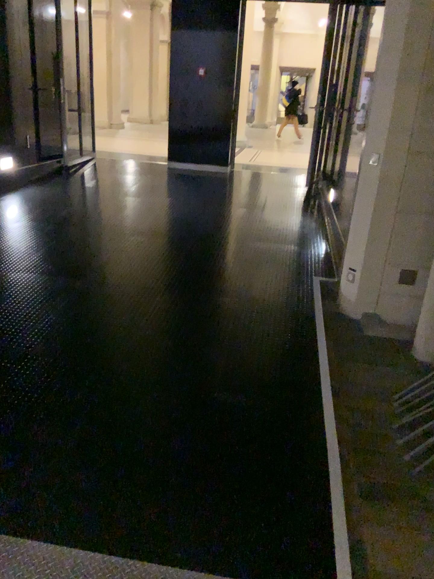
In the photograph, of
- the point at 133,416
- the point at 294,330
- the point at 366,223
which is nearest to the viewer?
the point at 133,416

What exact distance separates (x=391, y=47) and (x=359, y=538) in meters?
2.95

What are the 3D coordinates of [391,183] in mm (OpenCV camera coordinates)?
(1221, -697, 3357)

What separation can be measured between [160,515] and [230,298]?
197cm

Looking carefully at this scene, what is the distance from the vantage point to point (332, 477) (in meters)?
2.05

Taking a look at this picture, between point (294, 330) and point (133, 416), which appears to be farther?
point (294, 330)

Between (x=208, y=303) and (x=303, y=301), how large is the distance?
2.46 feet

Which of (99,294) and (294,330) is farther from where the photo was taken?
(99,294)

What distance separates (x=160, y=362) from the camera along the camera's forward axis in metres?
2.78

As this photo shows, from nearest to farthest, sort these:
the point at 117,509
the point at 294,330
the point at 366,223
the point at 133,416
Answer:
the point at 117,509, the point at 133,416, the point at 294,330, the point at 366,223

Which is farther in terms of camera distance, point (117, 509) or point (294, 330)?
point (294, 330)

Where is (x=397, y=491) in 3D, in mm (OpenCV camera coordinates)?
(776, 887, 2055)

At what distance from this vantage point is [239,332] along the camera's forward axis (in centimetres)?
314

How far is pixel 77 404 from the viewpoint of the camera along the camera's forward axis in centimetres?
239

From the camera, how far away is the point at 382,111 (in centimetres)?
332

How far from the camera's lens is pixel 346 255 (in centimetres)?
372

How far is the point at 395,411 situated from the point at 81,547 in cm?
170

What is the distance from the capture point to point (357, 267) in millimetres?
3604

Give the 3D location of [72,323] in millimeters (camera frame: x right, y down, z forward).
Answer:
(-932, 261, 3117)

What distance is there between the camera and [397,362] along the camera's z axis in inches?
123

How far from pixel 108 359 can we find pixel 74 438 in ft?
2.13

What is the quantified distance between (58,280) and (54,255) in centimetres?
55

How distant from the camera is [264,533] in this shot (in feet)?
5.83
